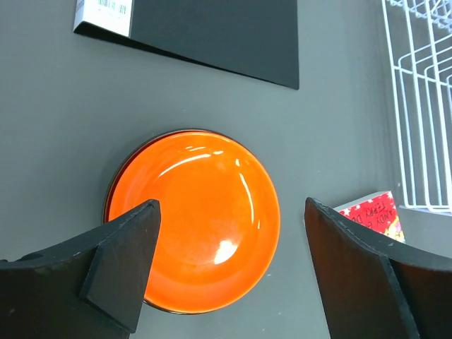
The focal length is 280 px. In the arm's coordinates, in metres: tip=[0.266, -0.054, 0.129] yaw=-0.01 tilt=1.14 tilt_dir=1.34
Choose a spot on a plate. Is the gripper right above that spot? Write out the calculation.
Plate: pixel (215, 193)
Spot straight below the gripper: (182, 215)
Error right in the image ≈ 0.030 m
Error up in the image ≈ 0.019 m
Image right, in the arm's axes = (cos(yaw), sin(yaw)) = (cos(-0.01), sin(-0.01)) = (1.000, -0.010)
Image up, in the arm's axes = (-sin(yaw), cos(yaw)) = (0.010, 1.000)
Move = error right · image right + error up · image up = 0.030 · (1.000, -0.010) + 0.019 · (0.010, 1.000) = (0.030, 0.019) m
Goal = tip + move = (0.266, -0.054) + (0.030, 0.019) = (0.296, -0.035) m
Length of the move = √(0.030² + 0.019²) = 0.036 m
Lined up (within 0.02 m)? 0.036 ≥ 0.02, so no
